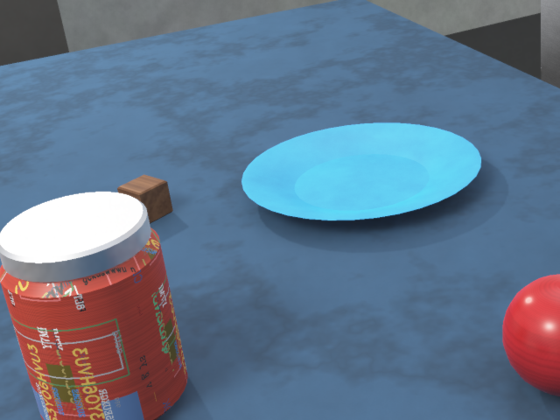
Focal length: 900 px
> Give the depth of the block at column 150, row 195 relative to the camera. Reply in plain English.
About 72.6 cm.
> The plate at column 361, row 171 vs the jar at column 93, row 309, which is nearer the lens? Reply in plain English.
That's the jar.
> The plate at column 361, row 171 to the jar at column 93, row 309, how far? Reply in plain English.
35.9 cm or so.
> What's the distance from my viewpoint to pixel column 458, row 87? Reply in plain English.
Its depth is about 93.8 cm.
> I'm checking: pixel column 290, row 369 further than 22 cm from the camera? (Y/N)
Y.
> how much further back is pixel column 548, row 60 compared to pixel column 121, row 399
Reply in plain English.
Something like 102.8 cm.
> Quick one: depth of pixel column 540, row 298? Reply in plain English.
45.7 cm, roughly.
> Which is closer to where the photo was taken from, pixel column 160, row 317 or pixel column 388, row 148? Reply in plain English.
Pixel column 160, row 317 is closest.
